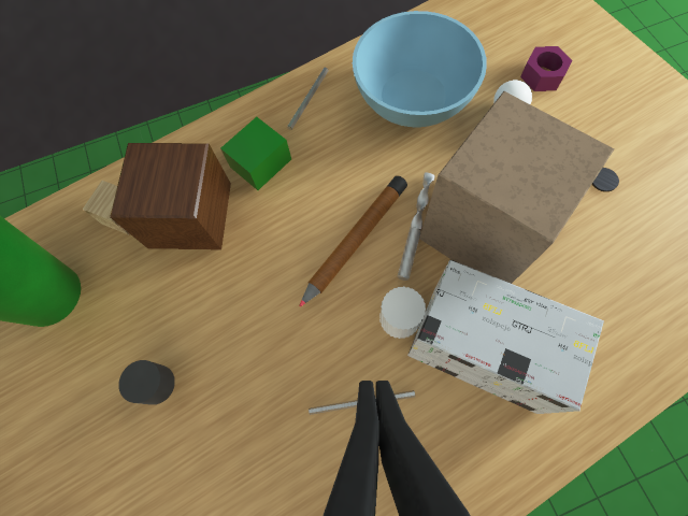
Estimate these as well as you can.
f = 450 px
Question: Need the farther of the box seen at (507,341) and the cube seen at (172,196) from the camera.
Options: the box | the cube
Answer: the cube

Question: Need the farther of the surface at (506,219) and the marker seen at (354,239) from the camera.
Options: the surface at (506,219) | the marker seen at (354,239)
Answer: the marker seen at (354,239)

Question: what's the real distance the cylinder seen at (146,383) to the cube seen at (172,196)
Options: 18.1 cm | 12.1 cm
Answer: 12.1 cm

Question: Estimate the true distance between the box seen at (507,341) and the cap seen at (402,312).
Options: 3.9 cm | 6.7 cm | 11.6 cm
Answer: 6.7 cm

